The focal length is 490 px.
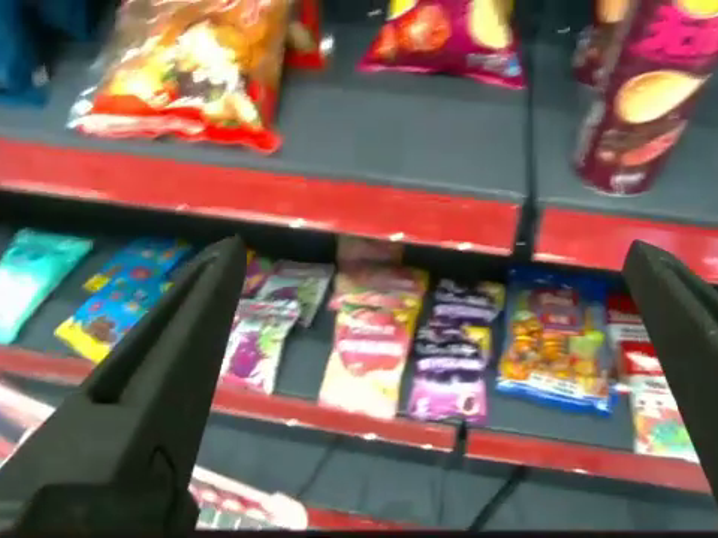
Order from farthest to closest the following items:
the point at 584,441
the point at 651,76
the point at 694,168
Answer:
the point at 584,441 > the point at 694,168 > the point at 651,76

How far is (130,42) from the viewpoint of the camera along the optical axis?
44.1 cm

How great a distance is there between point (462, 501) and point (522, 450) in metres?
0.248

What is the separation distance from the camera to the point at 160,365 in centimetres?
8.8

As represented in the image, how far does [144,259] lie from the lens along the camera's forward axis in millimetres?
872

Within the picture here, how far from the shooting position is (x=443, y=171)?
0.389m

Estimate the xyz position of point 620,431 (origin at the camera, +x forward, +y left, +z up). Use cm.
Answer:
(64.8, -36.2, -22.5)

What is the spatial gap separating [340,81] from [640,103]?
288mm

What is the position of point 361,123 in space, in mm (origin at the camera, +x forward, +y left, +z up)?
(443, -3, 130)

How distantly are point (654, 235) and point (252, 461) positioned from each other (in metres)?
0.852

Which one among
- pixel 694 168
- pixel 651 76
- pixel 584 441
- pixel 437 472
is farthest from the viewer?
pixel 437 472

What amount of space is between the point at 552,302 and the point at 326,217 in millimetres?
488

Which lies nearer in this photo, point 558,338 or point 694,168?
point 694,168

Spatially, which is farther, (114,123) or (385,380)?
(385,380)

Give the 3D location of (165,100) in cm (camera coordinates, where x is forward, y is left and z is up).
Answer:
(42.2, 15.8, 13.9)

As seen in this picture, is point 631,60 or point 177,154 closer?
point 631,60

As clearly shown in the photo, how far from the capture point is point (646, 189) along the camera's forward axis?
0.364 meters

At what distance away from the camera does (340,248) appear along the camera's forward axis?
858mm

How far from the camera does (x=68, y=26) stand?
56.9cm

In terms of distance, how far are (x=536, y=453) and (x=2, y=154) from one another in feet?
2.275

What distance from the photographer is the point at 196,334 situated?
9.8 centimetres

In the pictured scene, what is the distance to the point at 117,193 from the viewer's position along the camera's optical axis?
0.444 metres

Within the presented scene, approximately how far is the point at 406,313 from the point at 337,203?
0.376 meters
